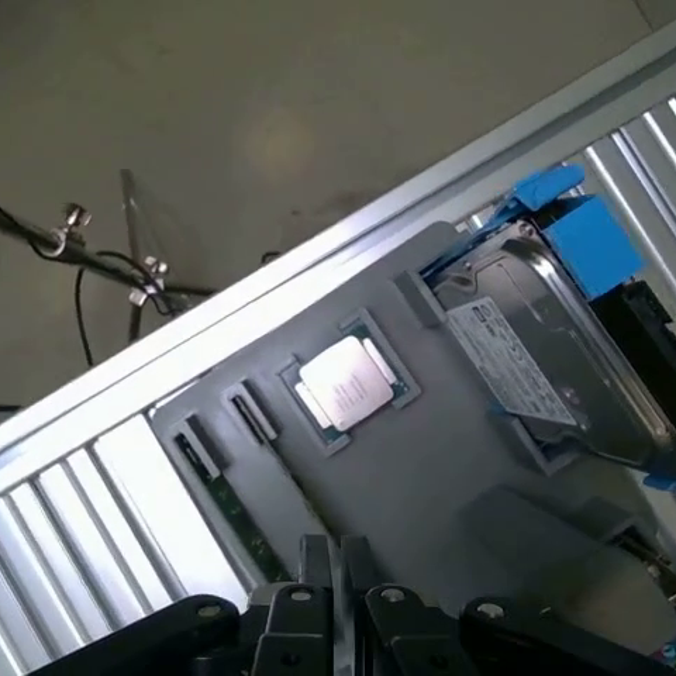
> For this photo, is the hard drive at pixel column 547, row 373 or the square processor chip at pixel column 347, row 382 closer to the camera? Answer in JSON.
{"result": "hard drive"}
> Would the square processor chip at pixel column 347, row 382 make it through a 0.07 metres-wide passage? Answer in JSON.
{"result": true}
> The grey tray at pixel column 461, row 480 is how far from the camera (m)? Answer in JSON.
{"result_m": 0.309}
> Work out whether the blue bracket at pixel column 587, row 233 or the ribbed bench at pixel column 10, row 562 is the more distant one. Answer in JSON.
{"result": "ribbed bench"}
